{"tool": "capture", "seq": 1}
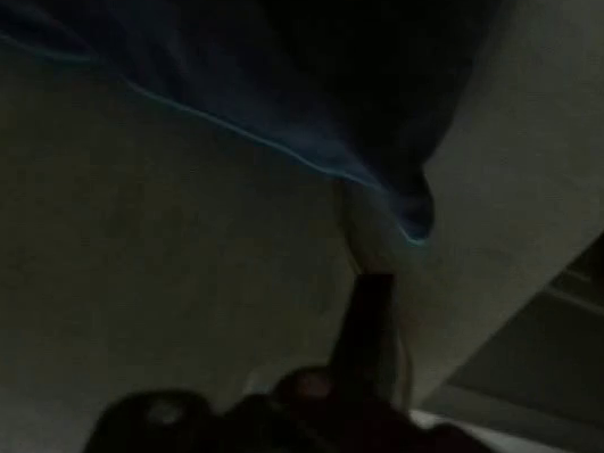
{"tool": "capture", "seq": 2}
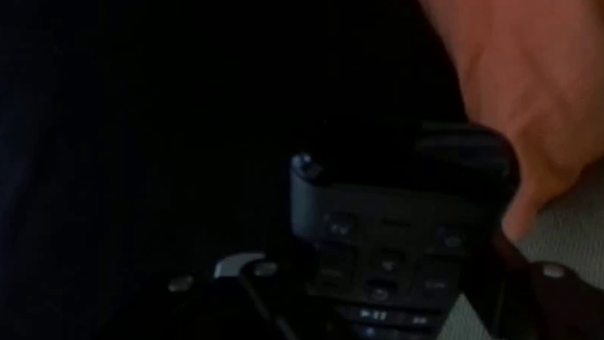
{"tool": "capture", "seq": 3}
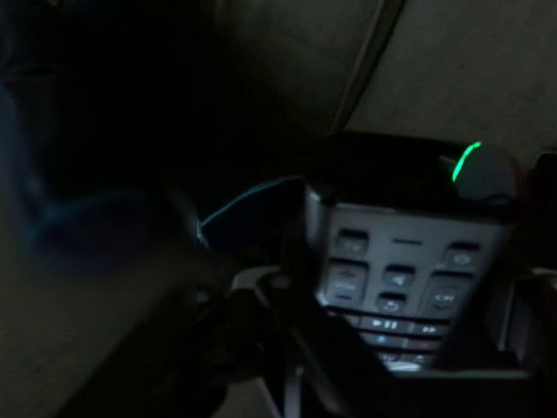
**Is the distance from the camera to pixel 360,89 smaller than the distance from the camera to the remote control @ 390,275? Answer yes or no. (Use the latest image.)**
no

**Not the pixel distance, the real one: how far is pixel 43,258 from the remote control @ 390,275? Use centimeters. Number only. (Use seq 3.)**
60

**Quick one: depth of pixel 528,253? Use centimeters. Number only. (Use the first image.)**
72

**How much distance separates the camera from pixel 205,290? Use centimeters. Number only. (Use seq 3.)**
12

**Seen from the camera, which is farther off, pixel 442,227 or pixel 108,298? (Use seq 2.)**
pixel 108,298

